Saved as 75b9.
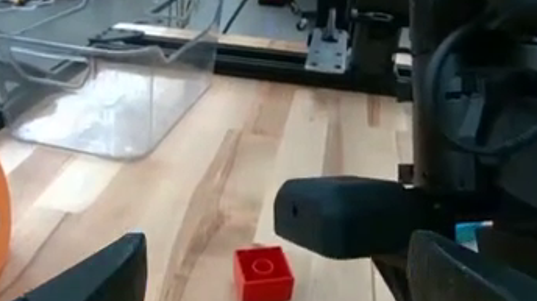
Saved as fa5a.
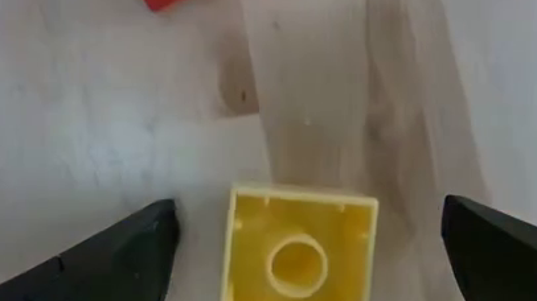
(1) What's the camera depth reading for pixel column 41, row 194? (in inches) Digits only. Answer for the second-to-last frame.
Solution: 15.6
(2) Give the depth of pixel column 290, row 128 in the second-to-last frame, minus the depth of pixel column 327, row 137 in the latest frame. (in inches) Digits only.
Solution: 16.6
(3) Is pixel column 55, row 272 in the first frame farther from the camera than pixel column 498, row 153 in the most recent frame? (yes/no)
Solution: yes
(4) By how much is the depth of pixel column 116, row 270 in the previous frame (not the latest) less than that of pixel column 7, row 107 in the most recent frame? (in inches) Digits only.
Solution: 0.9
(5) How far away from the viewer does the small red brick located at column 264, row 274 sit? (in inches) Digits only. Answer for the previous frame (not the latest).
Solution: 12.2
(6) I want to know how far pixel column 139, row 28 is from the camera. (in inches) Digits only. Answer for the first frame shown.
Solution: 27.4
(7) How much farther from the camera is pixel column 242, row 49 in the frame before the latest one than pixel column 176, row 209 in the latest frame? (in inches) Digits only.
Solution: 22.7
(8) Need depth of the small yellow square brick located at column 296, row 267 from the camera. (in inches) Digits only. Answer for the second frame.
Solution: 3.8
